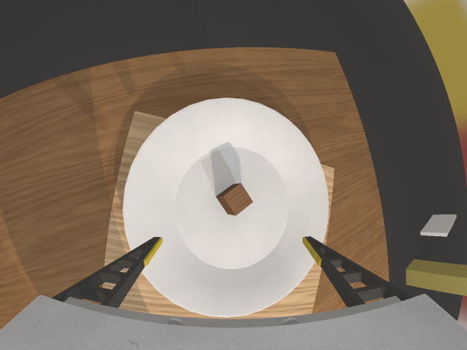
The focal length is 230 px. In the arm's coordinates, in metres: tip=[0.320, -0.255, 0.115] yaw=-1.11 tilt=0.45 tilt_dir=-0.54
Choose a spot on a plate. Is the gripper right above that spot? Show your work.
Plate: pixel (197, 225)
Going straight down, the gripper lands at: (204, 228)
Offset right in the picture ≈ -0.007 m
Offset up in the picture ≈ 0.002 m
Picture right, in the arm's axes = (cos(yaw), sin(yaw)) = (cos(-1.11), sin(-1.11)) = (0.445, -0.896)
Picture up, in the arm's axes = (-sin(yaw), cos(yaw)) = (0.896, 0.445)
Move = offset right · picture right + offset up · picture up = -0.007 · (0.445, -0.896) + 0.002 · (0.896, 0.445) = (-0.001, 0.007) m
Target = tip + move = (0.320, -0.255) + (-0.001, 0.007) = (0.319, -0.248) m
Distance to move = √((-0.001)² + 0.007²) = 0.007 m
Lined up (within 0.02 m)? 0.007 < 0.02, so yes
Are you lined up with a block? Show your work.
Block: pixel (234, 199)
Going straight down, the gripper lands at: (204, 228)
Offset right in the picture ≈ 0.023 m
Offset up in the picture ≈ 0.028 m
Picture right, in the arm's axes = (cos(yaw), sin(yaw)) = (cos(-1.11), sin(-1.11)) = (0.445, -0.896)
Picture up, in the arm's axes = (-sin(yaw), cos(yaw)) = (0.896, 0.445)
Move = offset right · picture right + offset up · picture up = 0.023 · (0.445, -0.896) + 0.028 · (0.896, 0.445) = (0.035, -0.008) m
Target = tip + move = (0.320, -0.255) + (0.035, -0.008) = (0.355, -0.263) m
Distance to move = √(0.035² + (-0.008)²) = 0.036 m
Lined up (within 0.02 m)? 0.036 ≥ 0.02, so no
